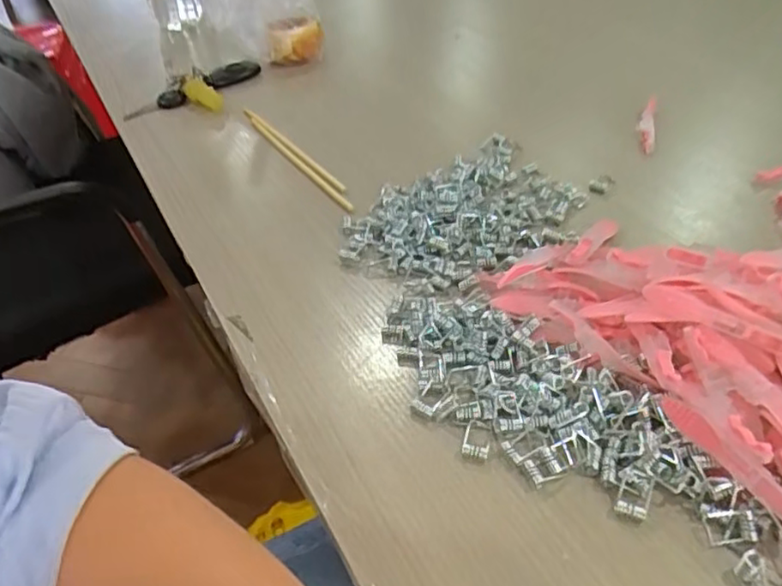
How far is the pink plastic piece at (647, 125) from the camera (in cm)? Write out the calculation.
Opposite edges: (650, 98), (649, 155)
Actual size ~ 4.8 cm
Apparent size = sqrt((650 - 649)**2 + (155 - 98)**2) = 57 px
Focal length ~ 650 px
Depth = focal length * actual size / apparent size = 650 * 4.8 / 57 = 54.7 cm
